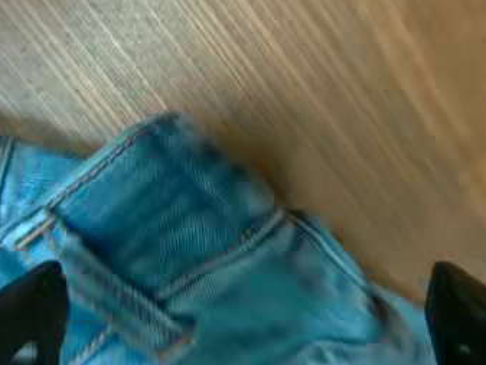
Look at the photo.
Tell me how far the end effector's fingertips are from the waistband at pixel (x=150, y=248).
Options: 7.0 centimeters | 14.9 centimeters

7.0 centimeters

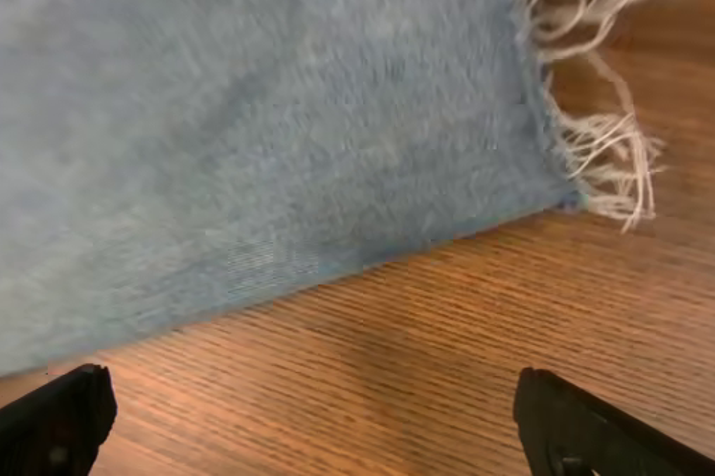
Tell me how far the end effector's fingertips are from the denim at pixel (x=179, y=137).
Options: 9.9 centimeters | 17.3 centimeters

9.9 centimeters

